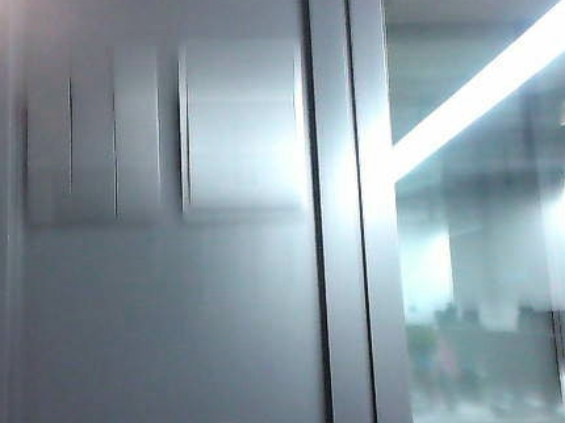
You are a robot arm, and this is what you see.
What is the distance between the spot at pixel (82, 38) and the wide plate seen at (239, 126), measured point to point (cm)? 13.9
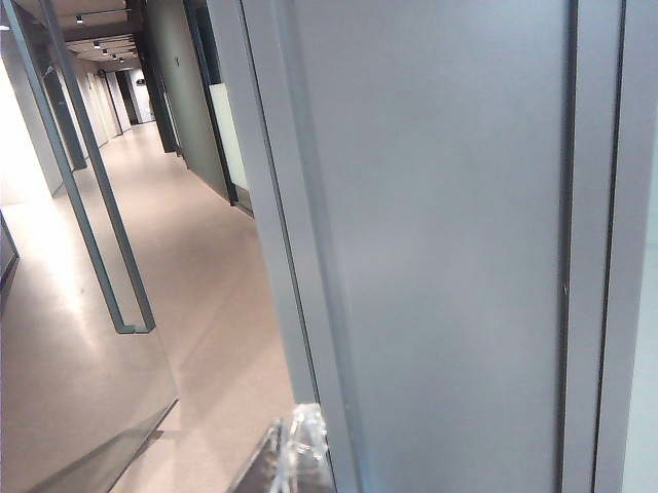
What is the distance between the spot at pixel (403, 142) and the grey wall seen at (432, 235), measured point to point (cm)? 8.3
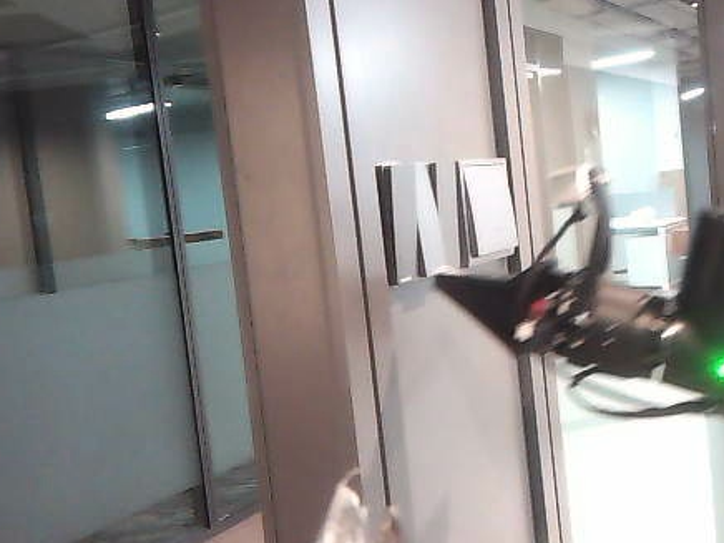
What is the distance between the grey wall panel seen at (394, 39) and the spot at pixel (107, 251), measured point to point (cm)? 289.5
